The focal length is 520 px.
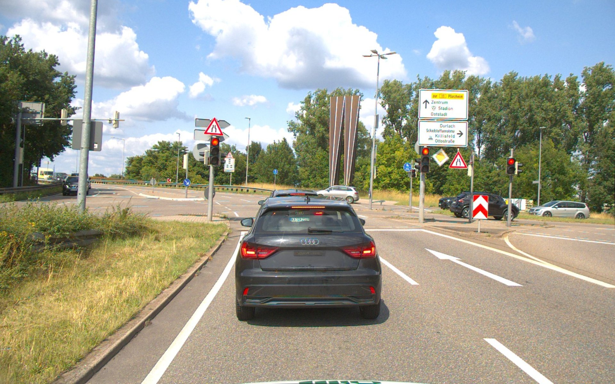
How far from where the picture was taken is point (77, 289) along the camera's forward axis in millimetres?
6762

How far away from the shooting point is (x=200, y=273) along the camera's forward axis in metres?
9.24

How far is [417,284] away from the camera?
323 inches

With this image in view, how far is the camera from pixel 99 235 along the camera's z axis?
11014 mm

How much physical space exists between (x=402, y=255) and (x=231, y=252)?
407cm

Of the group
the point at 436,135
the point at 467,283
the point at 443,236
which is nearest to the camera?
the point at 467,283

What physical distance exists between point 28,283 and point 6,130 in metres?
43.4

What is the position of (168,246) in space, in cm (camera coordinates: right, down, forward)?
(-317, 120, 1135)

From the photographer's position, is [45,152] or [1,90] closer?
[1,90]

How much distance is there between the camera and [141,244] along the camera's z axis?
10.9 metres

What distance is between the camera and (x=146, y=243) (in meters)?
11.6

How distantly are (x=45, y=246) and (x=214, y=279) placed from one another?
108 inches

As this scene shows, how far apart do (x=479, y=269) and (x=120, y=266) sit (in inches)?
260

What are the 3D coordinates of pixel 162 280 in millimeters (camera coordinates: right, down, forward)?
(-2233, 1305, 7714)

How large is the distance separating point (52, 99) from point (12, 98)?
9643 mm

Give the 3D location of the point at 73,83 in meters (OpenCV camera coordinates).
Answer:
(-24.88, -10.46, 53.91)

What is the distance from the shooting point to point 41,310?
17.9ft

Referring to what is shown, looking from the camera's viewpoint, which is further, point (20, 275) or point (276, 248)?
point (20, 275)

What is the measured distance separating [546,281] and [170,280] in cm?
625

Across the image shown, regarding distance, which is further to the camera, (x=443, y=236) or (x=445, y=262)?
(x=443, y=236)

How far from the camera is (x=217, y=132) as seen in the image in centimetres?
2206

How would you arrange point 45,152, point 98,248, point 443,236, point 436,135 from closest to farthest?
1. point 98,248
2. point 443,236
3. point 436,135
4. point 45,152

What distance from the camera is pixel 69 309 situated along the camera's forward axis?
18.3ft
